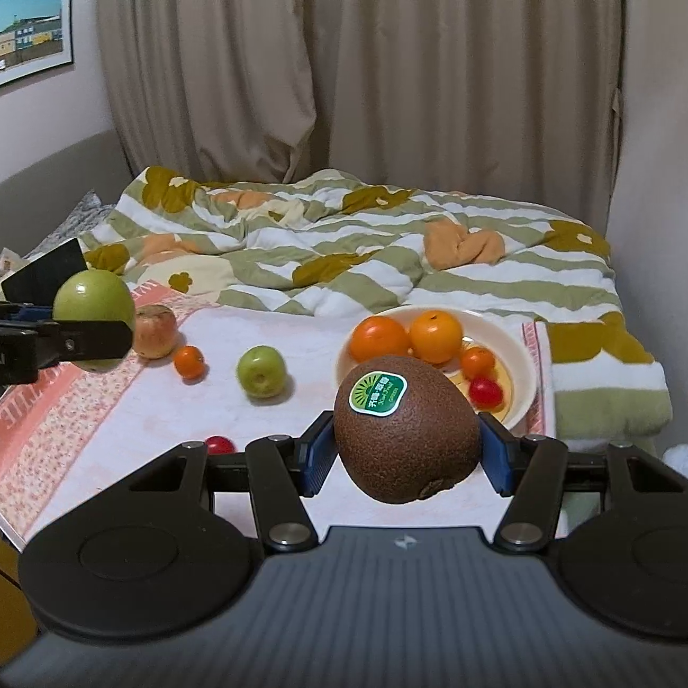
how wide would u say the kiwi at (414,452) is
[cm]
Answer: 4.4
Pick the farther one: the striped quilt at (238,244) or the kiwi at (414,452).
Answer: striped quilt
